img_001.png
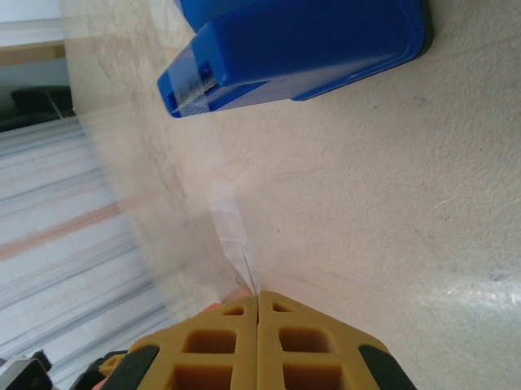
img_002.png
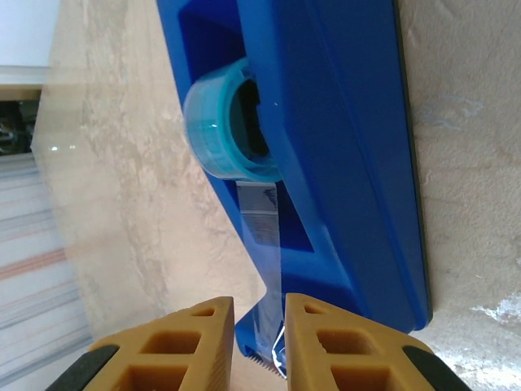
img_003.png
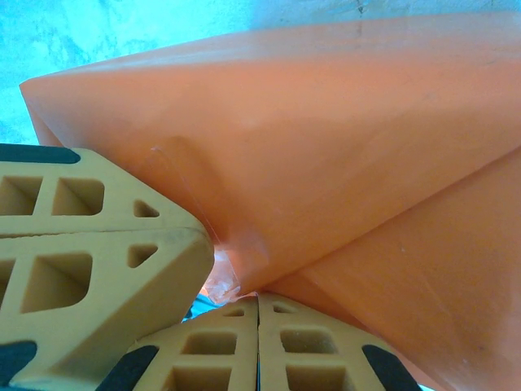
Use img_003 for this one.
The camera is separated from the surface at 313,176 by 6.1cm.
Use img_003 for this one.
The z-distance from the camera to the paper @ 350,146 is 5.4cm.
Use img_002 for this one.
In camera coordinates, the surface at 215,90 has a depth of 8.8cm.
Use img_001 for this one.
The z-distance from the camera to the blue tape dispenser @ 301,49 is 7.3cm.
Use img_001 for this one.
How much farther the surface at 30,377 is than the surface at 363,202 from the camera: 16.9cm.
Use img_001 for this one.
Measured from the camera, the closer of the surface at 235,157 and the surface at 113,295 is the surface at 235,157.
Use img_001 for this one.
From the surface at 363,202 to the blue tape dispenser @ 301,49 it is 8.5cm.
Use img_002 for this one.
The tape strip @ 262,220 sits 11.5cm from the camera.
